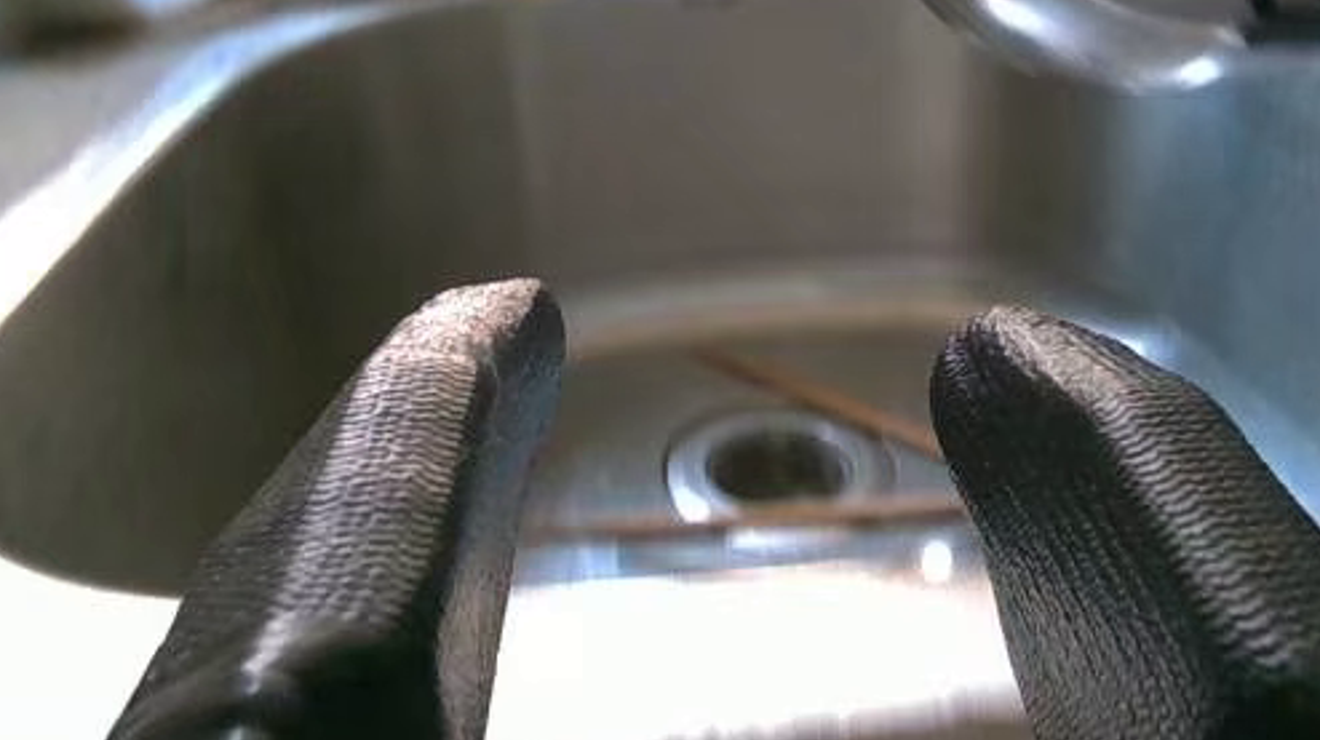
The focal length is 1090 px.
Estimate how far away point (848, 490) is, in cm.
48.7
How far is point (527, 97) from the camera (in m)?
0.54
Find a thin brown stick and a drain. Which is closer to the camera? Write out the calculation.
Thin brown stick: pixel (749, 372), depth ≈ 55.9 cm
Drain: pixel (730, 466), depth ≈ 50.7 cm
Comparison: 50.7 < 55.9
Closer to the camera: drain
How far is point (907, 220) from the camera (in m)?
0.58
